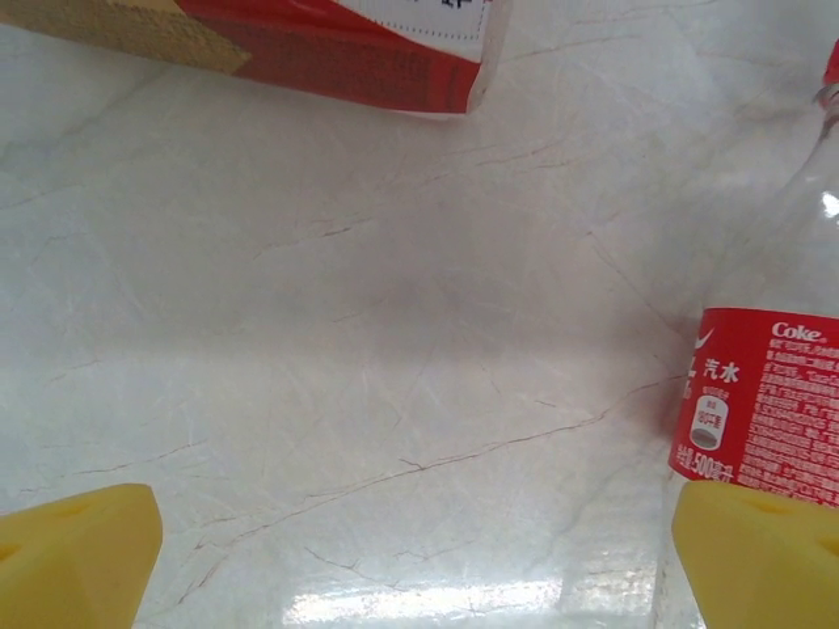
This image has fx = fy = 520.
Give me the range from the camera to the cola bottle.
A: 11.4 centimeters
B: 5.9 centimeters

A: 11.4 centimeters

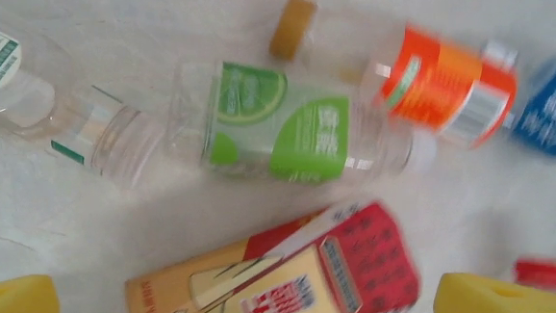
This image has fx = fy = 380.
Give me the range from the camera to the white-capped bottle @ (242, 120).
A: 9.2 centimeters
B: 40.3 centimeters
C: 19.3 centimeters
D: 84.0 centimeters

C: 19.3 centimeters

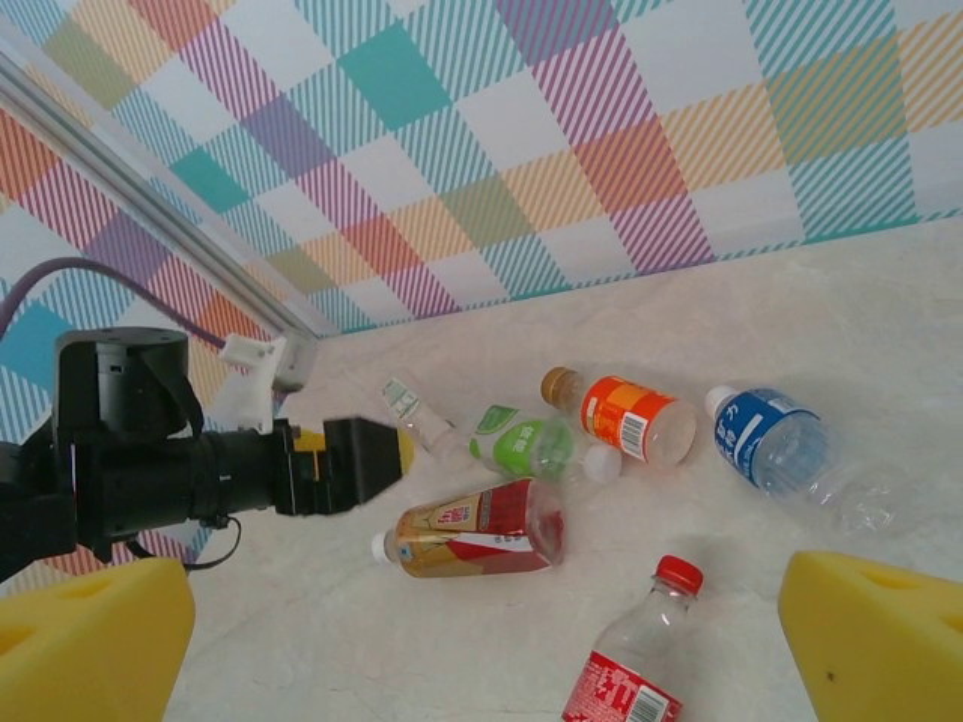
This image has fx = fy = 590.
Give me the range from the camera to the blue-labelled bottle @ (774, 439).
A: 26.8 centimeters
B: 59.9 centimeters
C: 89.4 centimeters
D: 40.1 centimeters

D: 40.1 centimeters

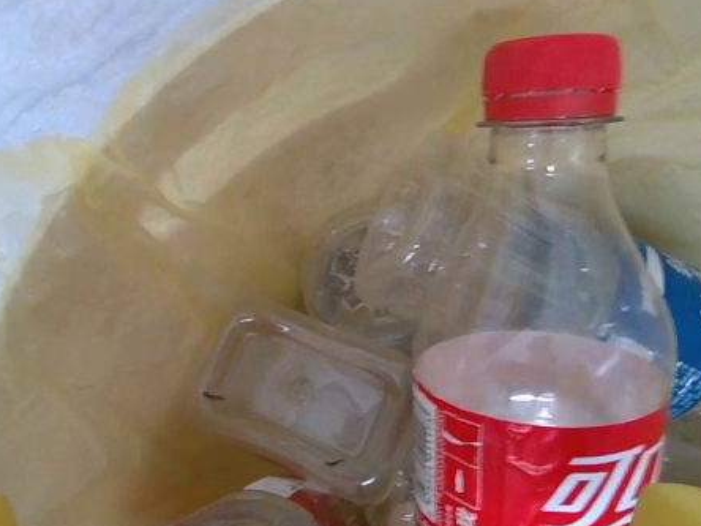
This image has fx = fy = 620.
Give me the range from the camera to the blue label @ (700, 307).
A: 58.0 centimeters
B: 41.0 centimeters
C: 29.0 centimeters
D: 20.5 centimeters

D: 20.5 centimeters

